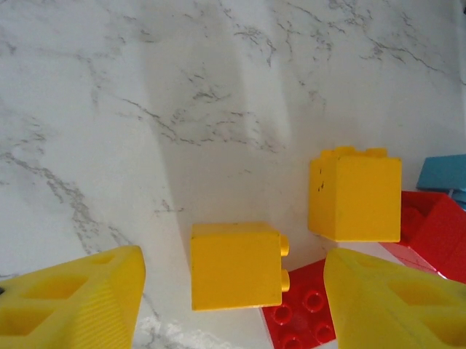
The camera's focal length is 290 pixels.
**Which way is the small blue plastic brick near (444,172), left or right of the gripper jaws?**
Right

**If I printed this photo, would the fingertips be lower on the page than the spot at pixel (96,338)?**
No

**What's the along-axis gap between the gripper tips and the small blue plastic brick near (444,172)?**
Around 63mm

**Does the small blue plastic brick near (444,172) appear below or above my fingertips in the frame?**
Above

